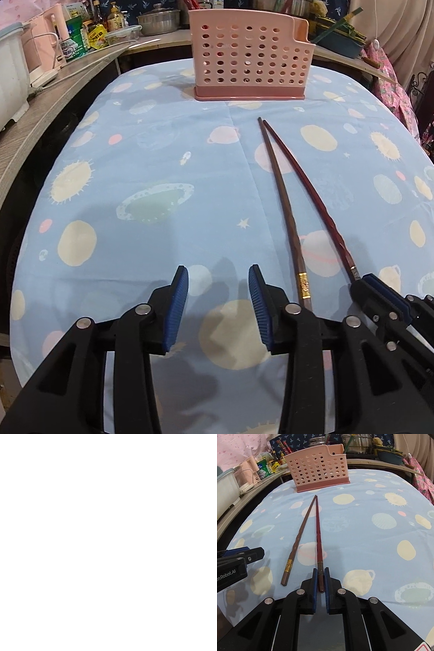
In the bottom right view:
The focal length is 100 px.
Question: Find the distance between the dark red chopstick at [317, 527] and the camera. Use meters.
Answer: 0.181m

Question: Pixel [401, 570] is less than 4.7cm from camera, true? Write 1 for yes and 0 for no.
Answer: 0

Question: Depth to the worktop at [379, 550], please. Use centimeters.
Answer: 13.1cm

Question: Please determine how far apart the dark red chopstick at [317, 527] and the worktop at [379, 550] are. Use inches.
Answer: 4.3in

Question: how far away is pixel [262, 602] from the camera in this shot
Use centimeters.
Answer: 5.7cm

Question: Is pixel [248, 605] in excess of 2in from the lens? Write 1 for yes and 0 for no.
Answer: 1

